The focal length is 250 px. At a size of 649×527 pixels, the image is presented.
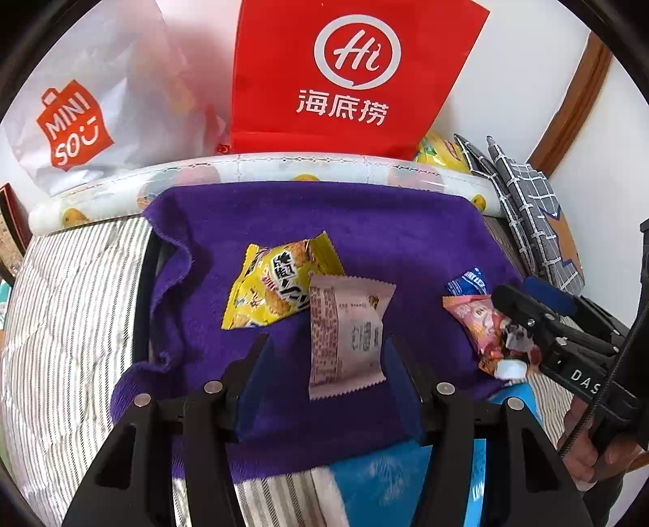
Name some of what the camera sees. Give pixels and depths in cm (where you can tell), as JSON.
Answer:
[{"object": "blue packet", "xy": [466, 284], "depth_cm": 20.5}, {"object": "purple towel", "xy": [325, 218], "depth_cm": 22.7}, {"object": "yellow packet", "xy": [279, 292], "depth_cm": 14.3}, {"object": "pale pink packet", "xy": [344, 332], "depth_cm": 14.3}, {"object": "white Miniso bag", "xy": [81, 122]}, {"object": "pink panda-print packet", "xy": [487, 336], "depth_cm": 15.6}]

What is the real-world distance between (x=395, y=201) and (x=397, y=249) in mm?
53

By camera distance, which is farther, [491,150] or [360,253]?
[491,150]

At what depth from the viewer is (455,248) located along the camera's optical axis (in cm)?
25.4

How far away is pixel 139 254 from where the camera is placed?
173mm

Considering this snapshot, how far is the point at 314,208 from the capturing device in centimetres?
22.3

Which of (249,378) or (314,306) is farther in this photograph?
(314,306)

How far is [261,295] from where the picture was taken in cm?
15.2

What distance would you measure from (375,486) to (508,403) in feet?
0.22

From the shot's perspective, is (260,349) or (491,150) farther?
(491,150)

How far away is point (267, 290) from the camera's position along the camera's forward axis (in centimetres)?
14.8

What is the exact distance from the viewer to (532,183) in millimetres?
362

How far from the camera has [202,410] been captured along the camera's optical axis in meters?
0.06

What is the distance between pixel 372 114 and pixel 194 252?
0.22m

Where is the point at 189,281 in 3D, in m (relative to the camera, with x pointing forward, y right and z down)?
(0.163, -0.103, 0.004)

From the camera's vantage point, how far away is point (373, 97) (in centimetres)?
20.6

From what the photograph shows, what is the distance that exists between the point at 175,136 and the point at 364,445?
0.943ft

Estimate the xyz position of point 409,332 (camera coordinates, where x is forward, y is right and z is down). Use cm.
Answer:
(18.8, 6.3, 4.4)
